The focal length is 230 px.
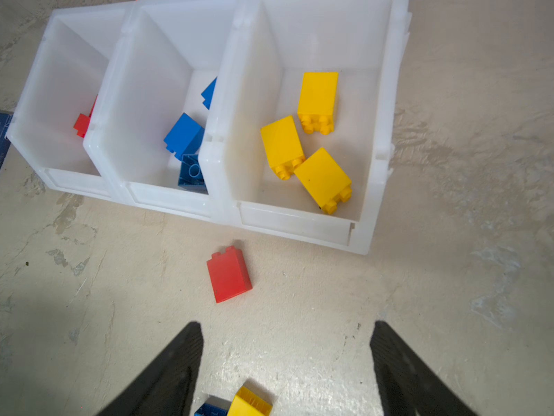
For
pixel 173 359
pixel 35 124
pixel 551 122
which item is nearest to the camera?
pixel 173 359

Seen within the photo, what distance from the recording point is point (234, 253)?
223 mm

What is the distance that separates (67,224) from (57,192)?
0.052 m

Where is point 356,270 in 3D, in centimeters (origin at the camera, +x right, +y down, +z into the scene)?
(7.0, 5.1, 20.4)

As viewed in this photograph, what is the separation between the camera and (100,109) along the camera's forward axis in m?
0.216

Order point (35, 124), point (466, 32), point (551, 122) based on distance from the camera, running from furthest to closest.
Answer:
1. point (35, 124)
2. point (466, 32)
3. point (551, 122)

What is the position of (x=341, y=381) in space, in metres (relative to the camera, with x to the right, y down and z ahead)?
(0.054, 0.134, 0.193)

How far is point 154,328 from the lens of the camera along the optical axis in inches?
9.94

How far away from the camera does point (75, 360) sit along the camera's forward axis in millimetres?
274

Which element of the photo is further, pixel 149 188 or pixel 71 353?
pixel 71 353

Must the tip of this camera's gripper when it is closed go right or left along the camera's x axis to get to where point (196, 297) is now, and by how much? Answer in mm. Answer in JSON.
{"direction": "left", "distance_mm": 85}

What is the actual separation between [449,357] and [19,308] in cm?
47.9

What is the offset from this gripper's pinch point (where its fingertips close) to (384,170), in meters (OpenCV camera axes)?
(0.061, -0.071, 0.042)

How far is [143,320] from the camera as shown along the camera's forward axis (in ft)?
0.847

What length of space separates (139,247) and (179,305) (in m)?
0.082

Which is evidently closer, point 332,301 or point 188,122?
point 332,301

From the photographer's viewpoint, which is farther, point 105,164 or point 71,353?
point 71,353

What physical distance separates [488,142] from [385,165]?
130mm

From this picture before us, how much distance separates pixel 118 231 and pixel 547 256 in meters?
0.411

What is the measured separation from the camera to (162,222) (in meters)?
0.274

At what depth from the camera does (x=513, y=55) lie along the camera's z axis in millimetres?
196

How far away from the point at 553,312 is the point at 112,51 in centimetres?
49.7

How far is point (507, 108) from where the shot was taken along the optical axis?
191mm

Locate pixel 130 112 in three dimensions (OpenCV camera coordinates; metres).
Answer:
(-0.139, -0.085, 0.229)

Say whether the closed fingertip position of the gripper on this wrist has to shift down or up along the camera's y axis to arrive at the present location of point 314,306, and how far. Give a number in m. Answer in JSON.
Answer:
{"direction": "down", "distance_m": 0.033}

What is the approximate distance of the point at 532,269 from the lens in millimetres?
168

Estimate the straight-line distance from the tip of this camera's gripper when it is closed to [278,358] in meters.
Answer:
0.139
